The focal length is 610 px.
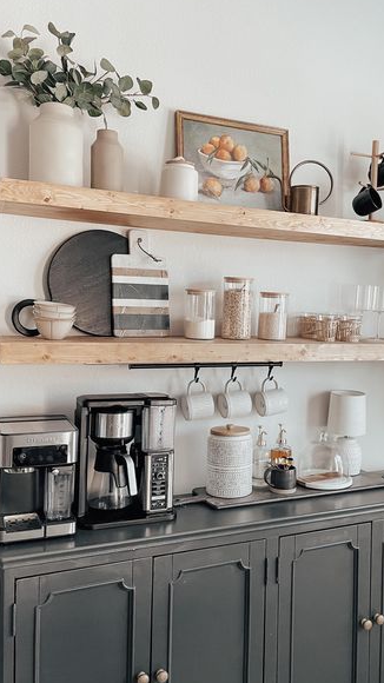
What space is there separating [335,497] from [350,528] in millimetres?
137

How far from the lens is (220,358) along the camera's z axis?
1.99 meters

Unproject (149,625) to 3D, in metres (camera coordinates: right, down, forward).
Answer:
(-0.12, 0.82, 1.76)

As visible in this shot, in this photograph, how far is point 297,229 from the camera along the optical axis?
215 centimetres

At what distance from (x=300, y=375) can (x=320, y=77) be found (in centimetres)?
119

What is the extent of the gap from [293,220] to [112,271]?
653 millimetres

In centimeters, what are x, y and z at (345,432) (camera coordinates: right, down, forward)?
(60, 36, 242)

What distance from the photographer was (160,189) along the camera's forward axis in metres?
2.05

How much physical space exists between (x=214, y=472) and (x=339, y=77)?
165cm

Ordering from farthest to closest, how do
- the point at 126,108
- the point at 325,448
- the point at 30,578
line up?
1. the point at 325,448
2. the point at 126,108
3. the point at 30,578

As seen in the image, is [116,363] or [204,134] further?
[204,134]

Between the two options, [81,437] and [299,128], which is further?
[299,128]

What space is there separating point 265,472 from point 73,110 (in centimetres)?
140

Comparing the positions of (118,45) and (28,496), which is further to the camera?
(118,45)

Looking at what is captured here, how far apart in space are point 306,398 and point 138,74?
1366mm

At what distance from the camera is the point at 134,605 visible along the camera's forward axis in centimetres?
173

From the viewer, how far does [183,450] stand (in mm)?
2240

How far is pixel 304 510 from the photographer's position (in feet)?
6.74

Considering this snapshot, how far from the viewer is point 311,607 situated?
2.02 m

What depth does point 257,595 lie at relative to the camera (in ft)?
6.31

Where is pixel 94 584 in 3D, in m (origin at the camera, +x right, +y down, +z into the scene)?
(-0.27, 0.67, 1.69)

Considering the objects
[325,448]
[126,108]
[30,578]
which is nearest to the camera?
[30,578]

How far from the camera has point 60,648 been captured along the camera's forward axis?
1.65m
